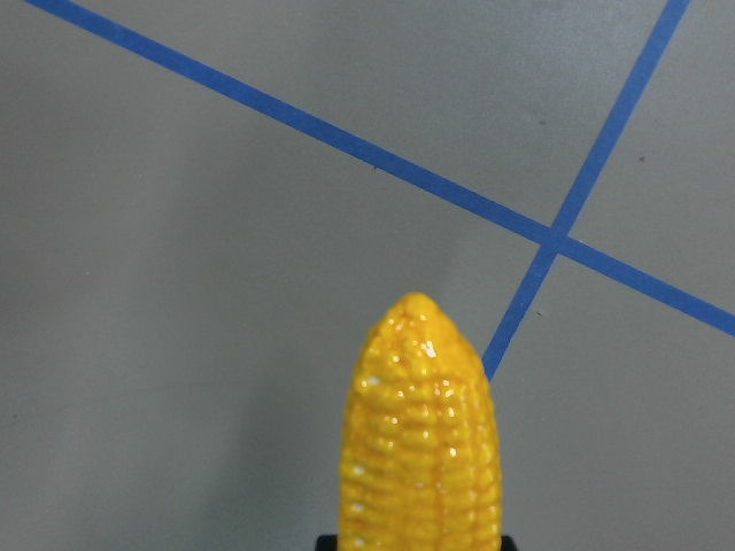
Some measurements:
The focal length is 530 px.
I'm wondering how far pixel <240, 513> is from pixel <296, 530>. Answer in meters. Just the number.
0.035
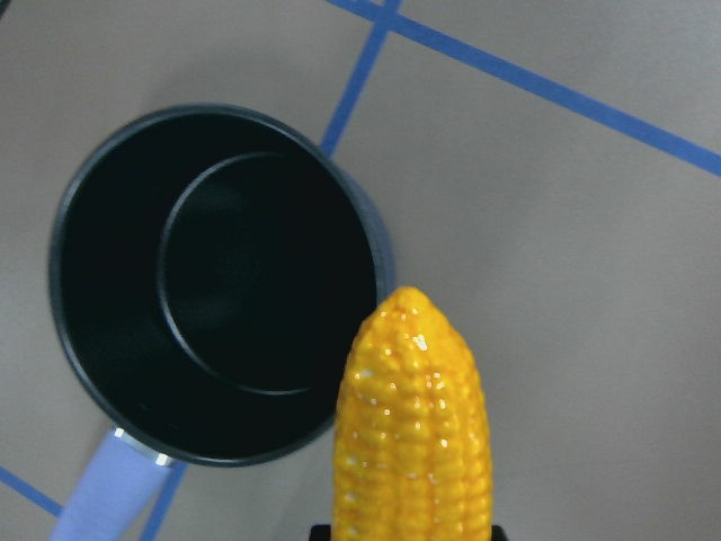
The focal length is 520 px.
I'm wondering how far pixel <80, 481> is from pixel <375, 450>. Answer in meters. Just the number.
0.306
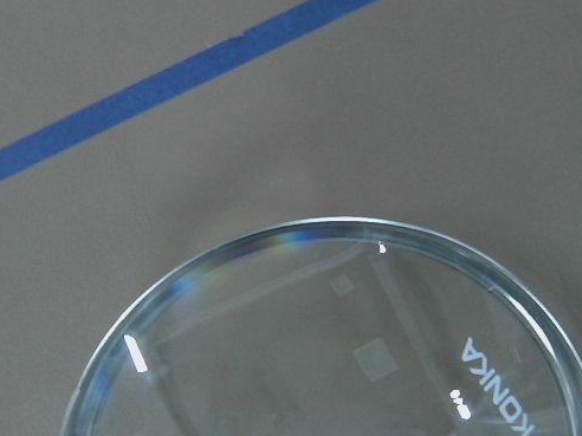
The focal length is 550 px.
I'm wondering how far pixel <117, 256> is from pixel <243, 47>. Answer in meters. Just the number.
0.092
